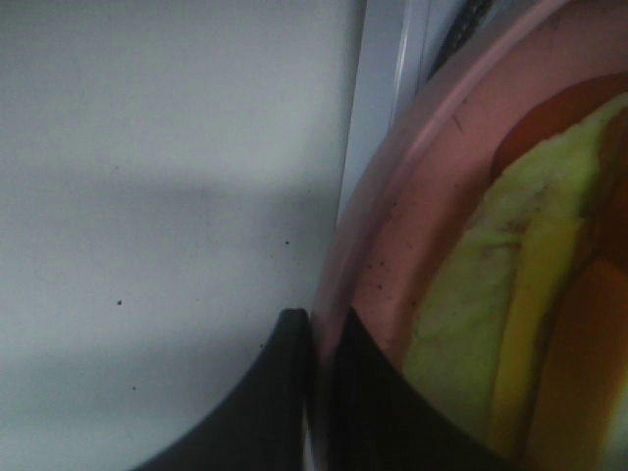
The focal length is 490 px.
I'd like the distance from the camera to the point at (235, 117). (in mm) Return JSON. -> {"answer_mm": 184}
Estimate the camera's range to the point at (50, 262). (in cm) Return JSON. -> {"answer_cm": 17.2}
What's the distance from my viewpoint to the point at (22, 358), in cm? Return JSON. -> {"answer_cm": 17.6}
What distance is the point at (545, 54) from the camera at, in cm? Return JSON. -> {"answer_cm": 11.5}
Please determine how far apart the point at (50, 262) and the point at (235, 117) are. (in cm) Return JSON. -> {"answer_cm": 8.3}
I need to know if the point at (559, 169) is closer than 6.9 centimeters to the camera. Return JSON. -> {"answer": false}
